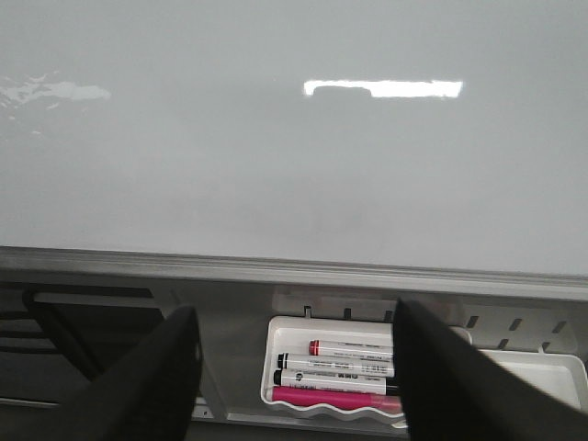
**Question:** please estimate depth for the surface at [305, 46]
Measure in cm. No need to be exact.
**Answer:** Close to 29cm.

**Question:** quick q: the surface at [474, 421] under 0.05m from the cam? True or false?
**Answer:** false

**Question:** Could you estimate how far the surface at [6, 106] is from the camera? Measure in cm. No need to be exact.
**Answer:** About 33cm.

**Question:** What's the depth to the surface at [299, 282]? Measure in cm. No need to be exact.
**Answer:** Approximately 33cm.

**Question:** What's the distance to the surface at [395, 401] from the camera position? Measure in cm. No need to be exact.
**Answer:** The depth is 41cm.

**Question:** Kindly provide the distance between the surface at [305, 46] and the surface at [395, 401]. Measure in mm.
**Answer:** approx 313mm

